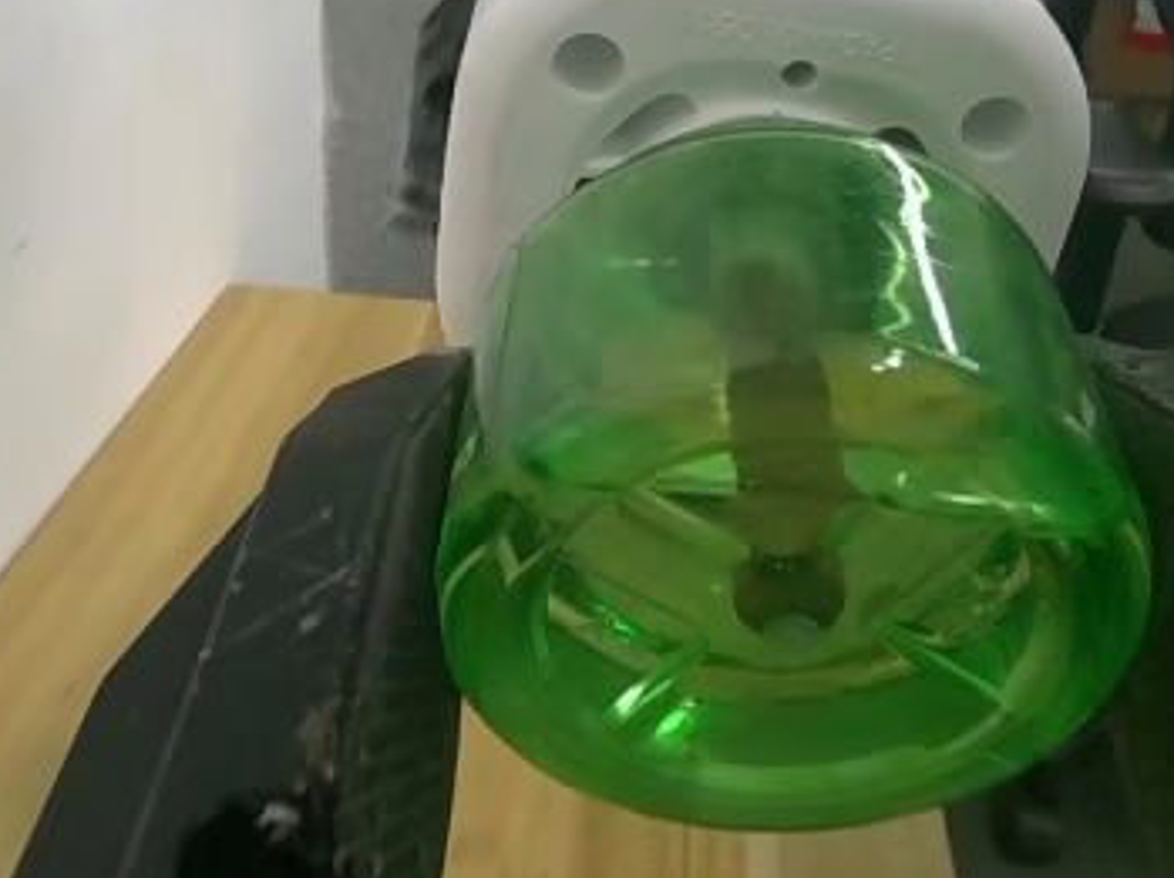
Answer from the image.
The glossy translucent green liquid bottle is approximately 1.5 inches in width.
